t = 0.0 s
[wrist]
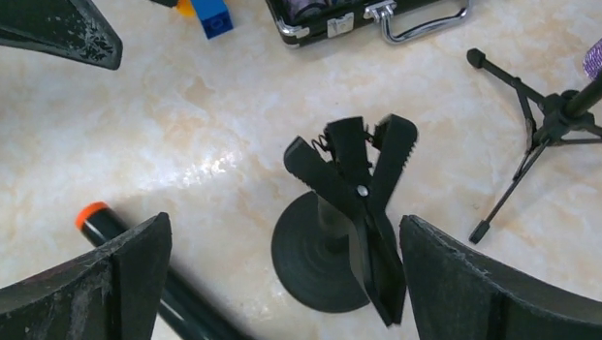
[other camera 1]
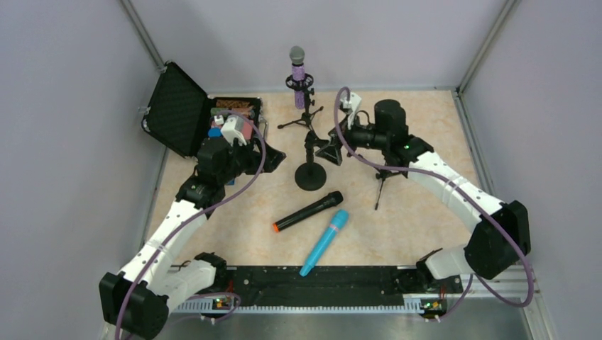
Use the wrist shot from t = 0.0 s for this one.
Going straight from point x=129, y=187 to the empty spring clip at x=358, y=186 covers 12.4 inches.
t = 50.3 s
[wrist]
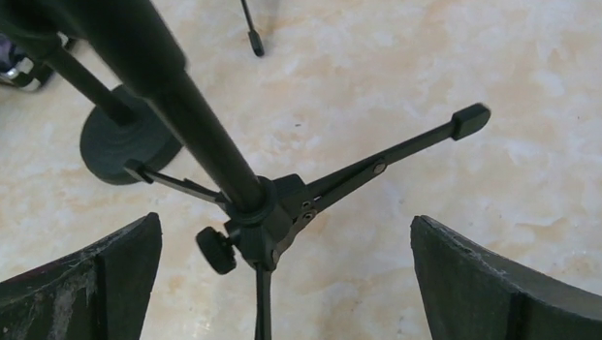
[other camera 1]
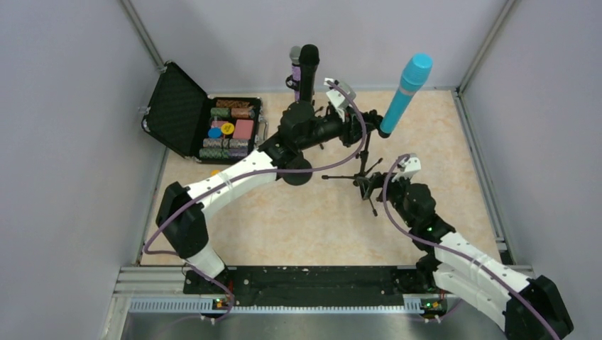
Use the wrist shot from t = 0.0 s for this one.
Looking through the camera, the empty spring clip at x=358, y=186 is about 6.2 inches away.
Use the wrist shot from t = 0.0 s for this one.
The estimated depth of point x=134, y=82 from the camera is 17.7 inches.
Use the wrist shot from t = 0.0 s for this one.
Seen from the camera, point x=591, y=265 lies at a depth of 14.2 inches.
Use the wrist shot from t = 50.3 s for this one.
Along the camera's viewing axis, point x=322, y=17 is 15.1 inches out.
